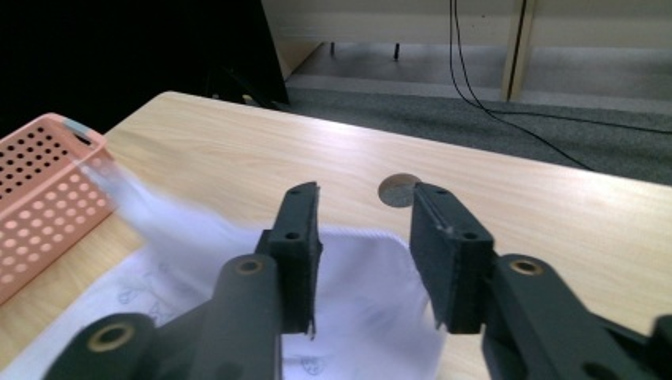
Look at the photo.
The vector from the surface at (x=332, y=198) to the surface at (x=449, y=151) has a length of 0.145 m.
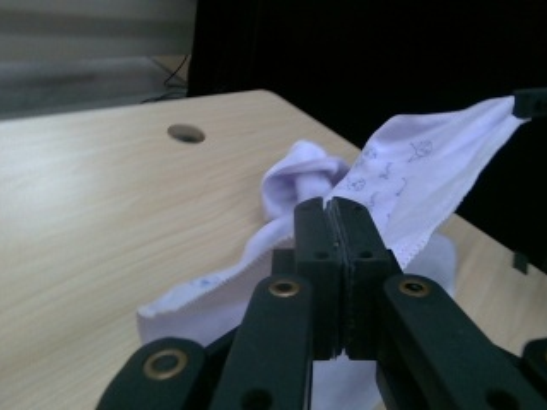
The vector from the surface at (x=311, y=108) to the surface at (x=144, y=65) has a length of 1.209 m.
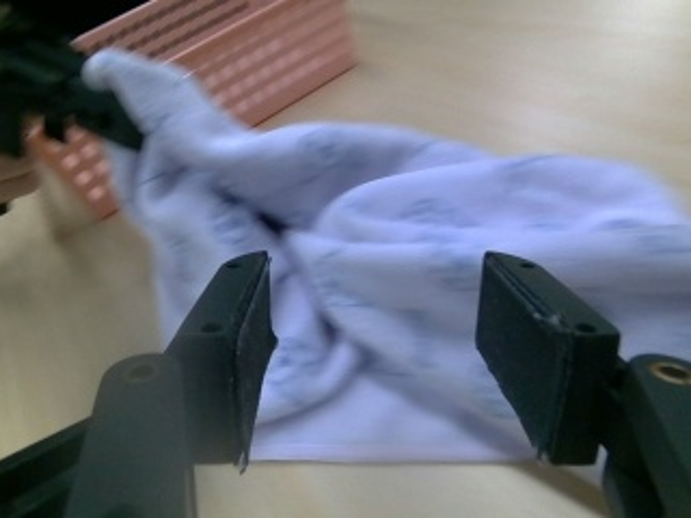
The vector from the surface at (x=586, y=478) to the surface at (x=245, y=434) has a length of 0.144 m.
